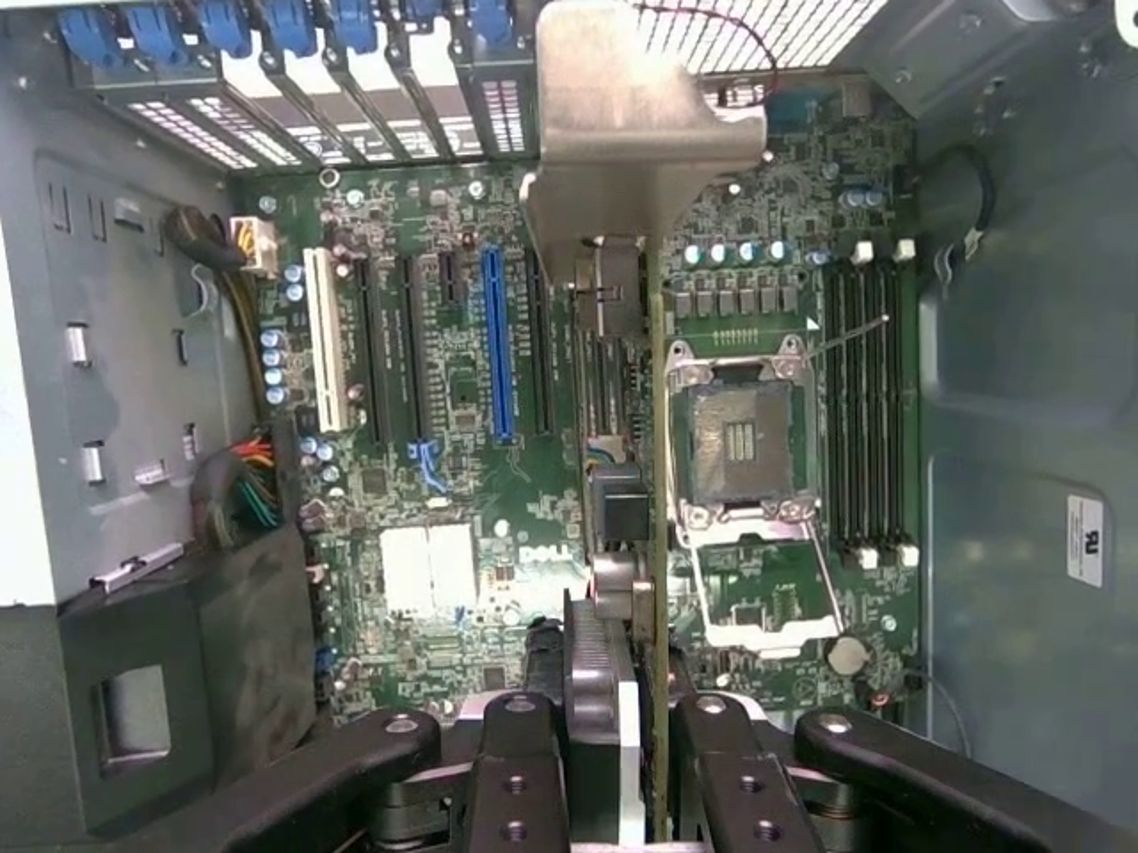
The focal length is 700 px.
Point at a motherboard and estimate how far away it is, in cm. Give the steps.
Position in the image: (452, 398)
Opposite edges: (300, 464), (914, 387)
Apparent size = √((914 - 300)² + (464 - 387)²) = 619 px
Real size ≈ 30.4 cm
Distance from the camera = focal length · real size / apparent size = 700 · 30.4 / 619 = 34.4 cm
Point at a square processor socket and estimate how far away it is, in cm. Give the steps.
Position in the image: (740, 422)
Opposite edges: (739, 385), (741, 504)
Apparent size = √((741 - 739)² + (504 - 385)²) = 119 px
Real size ≈ 5.9 cm
Distance from the camera = focal length · real size / apparent size = 700 · 5.9 / 119 = 34.7 cm
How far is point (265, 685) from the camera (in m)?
0.279
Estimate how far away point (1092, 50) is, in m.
0.218
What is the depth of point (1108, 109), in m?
0.219
